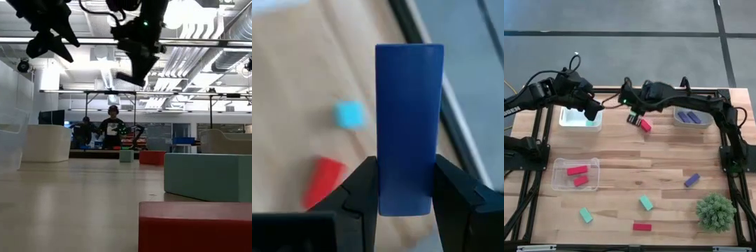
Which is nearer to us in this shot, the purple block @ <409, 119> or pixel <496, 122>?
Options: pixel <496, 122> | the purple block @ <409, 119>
the purple block @ <409, 119>
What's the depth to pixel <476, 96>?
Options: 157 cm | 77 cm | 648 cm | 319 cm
157 cm
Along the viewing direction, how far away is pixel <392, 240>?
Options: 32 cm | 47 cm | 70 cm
32 cm
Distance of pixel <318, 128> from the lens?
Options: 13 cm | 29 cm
29 cm
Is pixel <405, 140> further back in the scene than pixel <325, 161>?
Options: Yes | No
No
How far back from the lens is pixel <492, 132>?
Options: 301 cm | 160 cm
160 cm
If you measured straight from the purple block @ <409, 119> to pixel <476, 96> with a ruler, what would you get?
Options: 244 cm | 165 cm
165 cm
